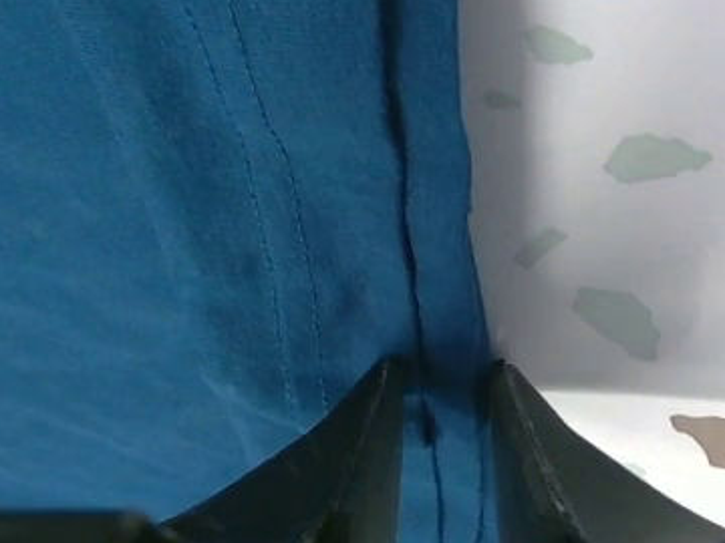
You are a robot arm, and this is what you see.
Along the viewing direction, how far away is the spot at pixel (613, 200)? Use centimetres. Answer in JSON.

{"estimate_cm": 11.3}

Calculate the distance from the spot at pixel (39, 27) to the spot at pixel (111, 45). Use centimetres. Answer in JSON.

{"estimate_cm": 1.5}

Quick one: depth of the spot at pixel (174, 298)? Use centimetres. Answer in JSON.

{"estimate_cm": 15.9}

Need to know if the spot at pixel (677, 379) is further from the camera than the spot at pixel (524, 131). Answer in JSON.

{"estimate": true}

The spot at pixel (111, 45) or the spot at pixel (105, 238): which one is farther away from the camera? Answer in JSON.

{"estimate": "spot at pixel (105, 238)"}

How distant is the spot at pixel (174, 298) from the spot at pixel (524, 131)? Use centimetres. Answer in JSON.

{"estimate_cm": 8.0}

